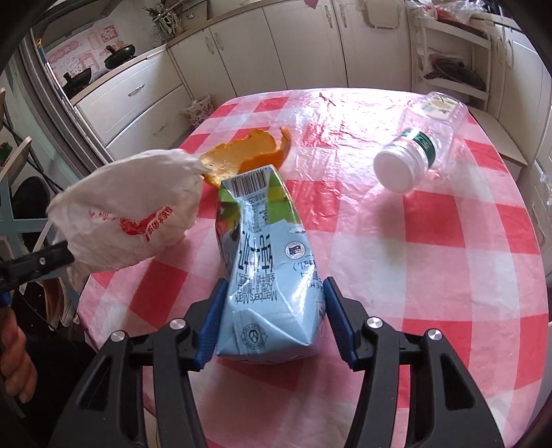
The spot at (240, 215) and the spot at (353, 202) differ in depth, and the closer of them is the spot at (240, 215).
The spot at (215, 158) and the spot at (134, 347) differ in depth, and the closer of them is the spot at (134, 347).
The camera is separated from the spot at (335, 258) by one hundred forty-three millimetres.
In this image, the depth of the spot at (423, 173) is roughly one hundred twenty-nine millimetres.
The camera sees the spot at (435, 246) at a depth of one hundred twenty-four millimetres.
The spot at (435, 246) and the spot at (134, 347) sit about one hundred eighty-eight millimetres from each other.
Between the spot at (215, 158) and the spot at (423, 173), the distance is two hundred one millimetres.
